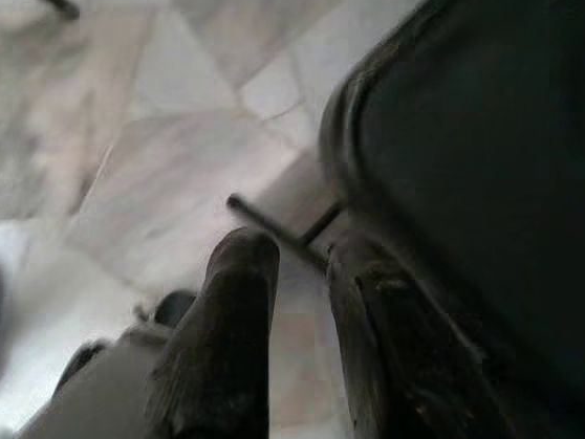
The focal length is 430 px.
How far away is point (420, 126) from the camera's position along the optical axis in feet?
0.872

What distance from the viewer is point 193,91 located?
0.645 meters

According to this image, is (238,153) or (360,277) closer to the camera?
(360,277)

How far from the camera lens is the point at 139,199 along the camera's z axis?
63.1 cm

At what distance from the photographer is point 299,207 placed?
663 mm

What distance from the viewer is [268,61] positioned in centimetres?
66.2

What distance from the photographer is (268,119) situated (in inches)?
26.01

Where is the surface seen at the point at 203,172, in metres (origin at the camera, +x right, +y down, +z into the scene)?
(-0.136, -0.071, 0.645)

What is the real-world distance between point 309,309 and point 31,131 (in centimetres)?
49.4

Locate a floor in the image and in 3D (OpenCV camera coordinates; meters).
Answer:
[187, 178], at (-0.160, -0.061, 0.641)

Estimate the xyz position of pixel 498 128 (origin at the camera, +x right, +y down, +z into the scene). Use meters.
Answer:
(0.132, -0.058, 0.276)

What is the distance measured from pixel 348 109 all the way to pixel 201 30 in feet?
1.562

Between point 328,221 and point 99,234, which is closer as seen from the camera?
point 328,221

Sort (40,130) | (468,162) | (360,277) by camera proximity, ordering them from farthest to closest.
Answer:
(40,130), (468,162), (360,277)

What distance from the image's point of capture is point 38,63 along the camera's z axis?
61.6 centimetres

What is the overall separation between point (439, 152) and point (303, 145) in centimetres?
41.4

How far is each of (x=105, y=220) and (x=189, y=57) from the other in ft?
0.914

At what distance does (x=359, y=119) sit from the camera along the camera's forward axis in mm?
263
